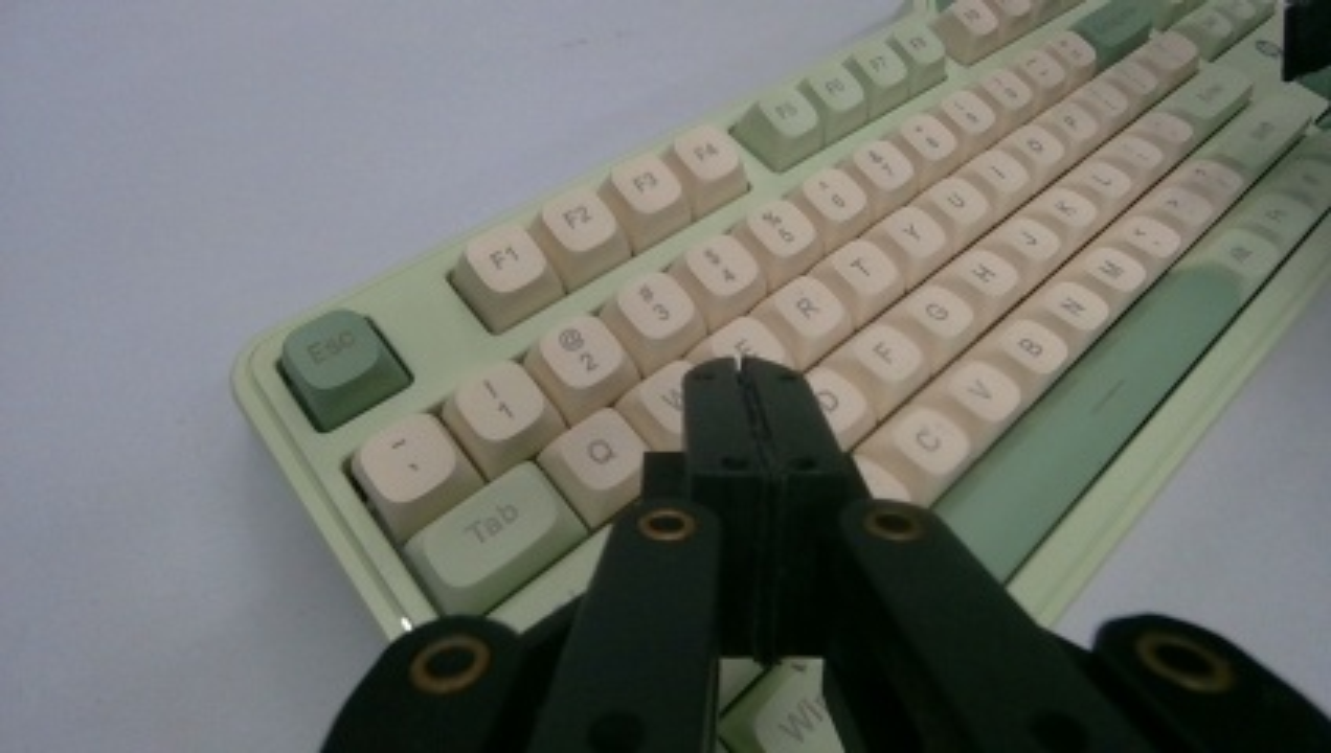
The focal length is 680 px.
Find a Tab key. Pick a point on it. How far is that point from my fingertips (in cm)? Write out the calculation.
Where the fingertips would meet: pixel (727, 415), depth ≈ 11.2 cm
Tab key: pixel (488, 528), depth ≈ 12.2 cm
Ahead = object depth - fingertip depth = 12.2 - 11.2 = 1.0 cm
Right of the fingertips ≈ -4.2 cm
Down from the fingertips ≈ 2.1 cm
Distance = √(ahead² + right² + down²) = √(1.0² + (-4.2)² + 2.1²) = 4.8 cm
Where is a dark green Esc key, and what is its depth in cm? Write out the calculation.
Position in the image: (343, 365)
Edge pixels: (292, 393), (384, 338)
Apparent size = √((384 - 292)² + (393 - 338)²) = 107 px
True size ≈ 2.0 cm
Distance = focal length · true size / apparent size = 680 · 2.0 / 107 = 12.7 cm
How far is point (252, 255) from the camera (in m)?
0.19
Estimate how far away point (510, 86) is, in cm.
23.4
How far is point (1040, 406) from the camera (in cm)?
15.4
